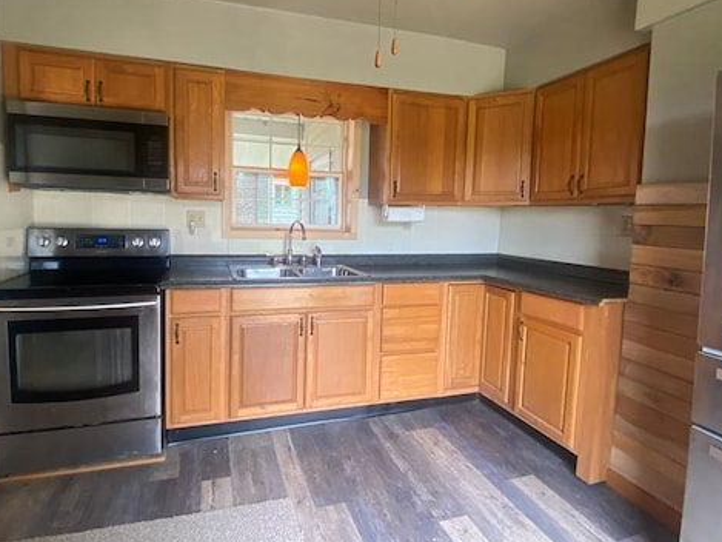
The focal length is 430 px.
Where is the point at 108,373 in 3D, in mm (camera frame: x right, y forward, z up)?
(-1280, 2084, -513)

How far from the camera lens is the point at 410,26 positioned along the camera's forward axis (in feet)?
9.13

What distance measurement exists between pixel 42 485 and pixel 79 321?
782 mm

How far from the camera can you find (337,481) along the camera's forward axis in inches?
83.5

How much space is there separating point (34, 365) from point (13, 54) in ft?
5.37

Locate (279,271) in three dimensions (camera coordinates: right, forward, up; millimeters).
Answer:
(-564, 2858, 0)

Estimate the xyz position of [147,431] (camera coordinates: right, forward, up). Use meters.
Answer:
(-1.11, 2.17, -0.83)

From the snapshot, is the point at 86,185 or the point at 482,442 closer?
the point at 86,185

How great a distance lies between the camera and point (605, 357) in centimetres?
218

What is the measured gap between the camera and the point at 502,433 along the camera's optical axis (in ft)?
8.82

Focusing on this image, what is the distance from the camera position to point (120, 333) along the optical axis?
6.79 ft

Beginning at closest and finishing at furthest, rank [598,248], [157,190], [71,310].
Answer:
[71,310], [157,190], [598,248]

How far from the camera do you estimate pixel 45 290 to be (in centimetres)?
190

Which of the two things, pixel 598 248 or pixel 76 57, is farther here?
pixel 598 248

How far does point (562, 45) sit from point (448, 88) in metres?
0.71

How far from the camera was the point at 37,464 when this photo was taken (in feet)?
6.51

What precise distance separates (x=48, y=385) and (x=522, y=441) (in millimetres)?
2555

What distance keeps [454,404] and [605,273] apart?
1.27 meters

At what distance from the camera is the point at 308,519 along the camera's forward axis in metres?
1.84

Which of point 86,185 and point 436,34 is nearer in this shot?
point 86,185

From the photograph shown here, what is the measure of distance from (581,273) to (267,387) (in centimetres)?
209

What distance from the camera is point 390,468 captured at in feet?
7.39

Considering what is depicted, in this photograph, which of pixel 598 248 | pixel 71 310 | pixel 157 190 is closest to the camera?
pixel 71 310
